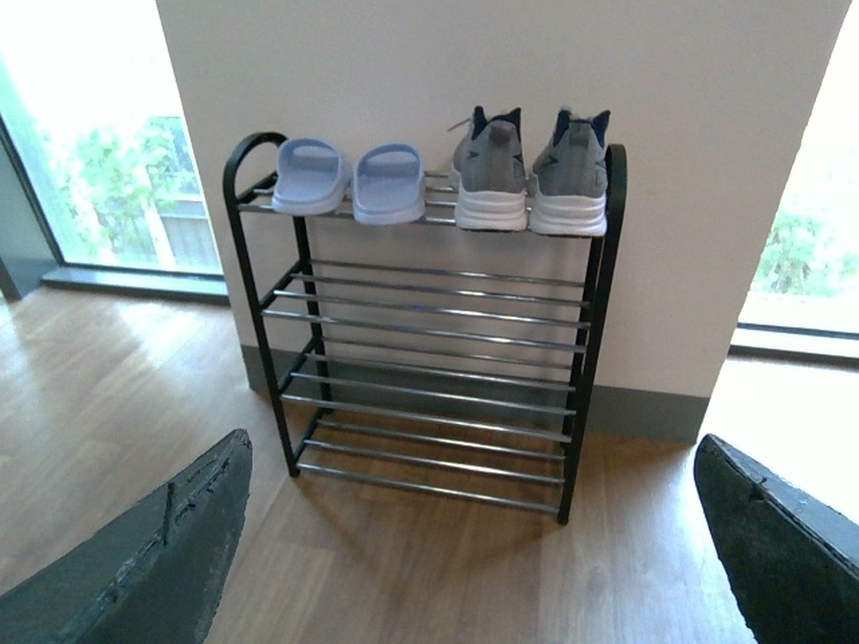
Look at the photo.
What's the spatial distance between the slipper @ (314, 171) and the shoe @ (571, 175)? Tell me briefly.

I get 33.6 centimeters.

Find the distance between the shoe @ (571, 175) and the camera. Tell me briefly.

It's 56.6 centimeters away.

Width of the shoe @ (571, 175) greater than 4 centimeters? Reply YES or NO.

YES

Find the true width of the slipper @ (314, 171). Tell me briefly.

I'd put it at 9.2 centimeters.

Is the slipper @ (314, 171) nearer to the camera than the rack, or the other way round? Tell me briefly.

That's the slipper.

Please tell me how long the shoe @ (571, 175) is. Tell me briefly.

I'd guess 13.2 centimeters.

